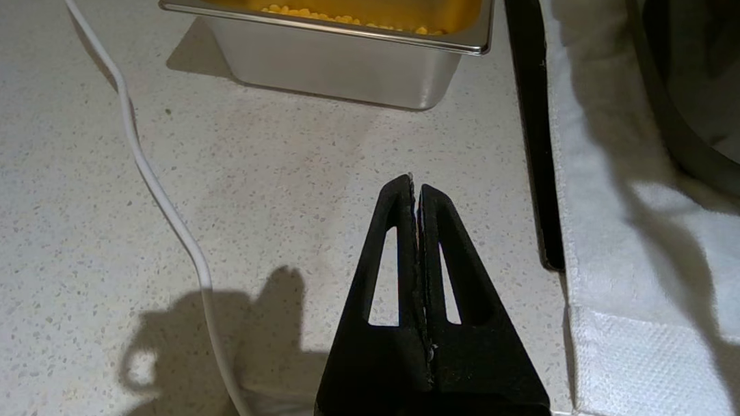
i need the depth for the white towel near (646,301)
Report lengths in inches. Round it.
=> 12 inches
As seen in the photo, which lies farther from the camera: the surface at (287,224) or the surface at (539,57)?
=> The surface at (539,57)
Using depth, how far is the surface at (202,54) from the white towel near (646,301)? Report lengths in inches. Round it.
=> 17 inches
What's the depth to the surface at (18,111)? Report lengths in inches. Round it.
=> 15 inches
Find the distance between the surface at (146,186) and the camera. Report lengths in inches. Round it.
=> 13 inches
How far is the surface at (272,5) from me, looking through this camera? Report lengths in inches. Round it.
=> 18 inches
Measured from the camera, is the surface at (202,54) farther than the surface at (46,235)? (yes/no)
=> Yes
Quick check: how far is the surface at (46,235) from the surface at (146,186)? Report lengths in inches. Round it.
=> 3 inches
